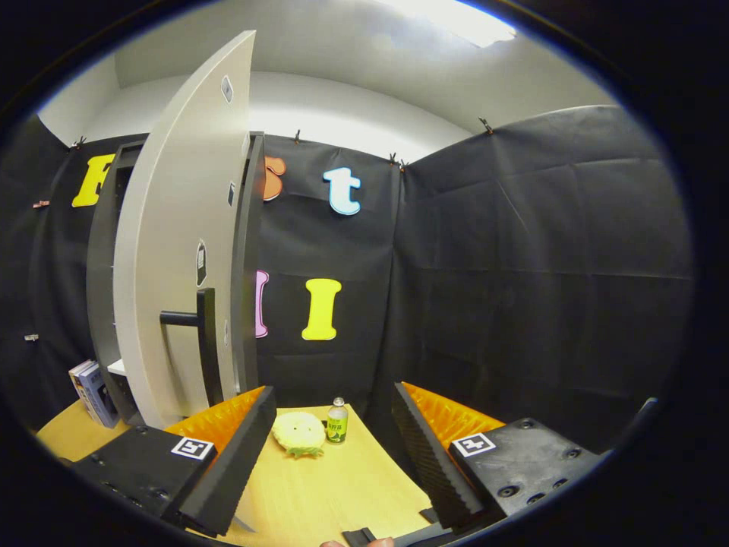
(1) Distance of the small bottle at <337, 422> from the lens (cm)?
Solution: The depth is 62.7 centimetres.
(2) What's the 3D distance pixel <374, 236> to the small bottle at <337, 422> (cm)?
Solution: Somewhere around 98.0 centimetres.
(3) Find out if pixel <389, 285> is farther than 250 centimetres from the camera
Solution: No
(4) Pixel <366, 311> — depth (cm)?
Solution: The camera is 126.0 centimetres from pixel <366, 311>.
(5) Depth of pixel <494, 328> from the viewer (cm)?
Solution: It's 77.6 centimetres away.
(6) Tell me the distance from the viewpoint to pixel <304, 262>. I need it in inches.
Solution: Maybe 43.6 inches.
